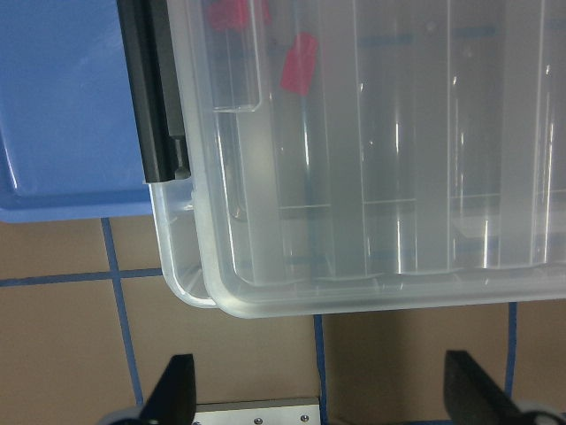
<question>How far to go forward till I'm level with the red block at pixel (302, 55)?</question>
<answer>14.4 centimetres</answer>
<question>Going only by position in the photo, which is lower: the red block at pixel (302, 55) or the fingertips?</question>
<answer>the fingertips</answer>
